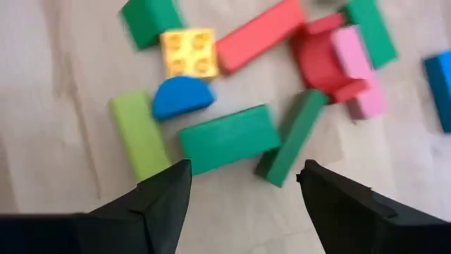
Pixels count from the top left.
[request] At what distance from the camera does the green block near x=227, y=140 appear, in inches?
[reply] About 5.6in.
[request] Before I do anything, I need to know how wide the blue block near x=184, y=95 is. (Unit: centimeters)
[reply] 2.3cm or so.
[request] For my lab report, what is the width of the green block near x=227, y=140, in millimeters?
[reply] Approximately 29mm.
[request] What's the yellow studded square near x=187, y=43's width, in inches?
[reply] Maybe 1.3in.
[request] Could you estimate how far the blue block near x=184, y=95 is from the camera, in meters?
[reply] It's roughly 0.142m from the lens.
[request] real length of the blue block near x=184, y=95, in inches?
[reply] Looks like 1.4in.
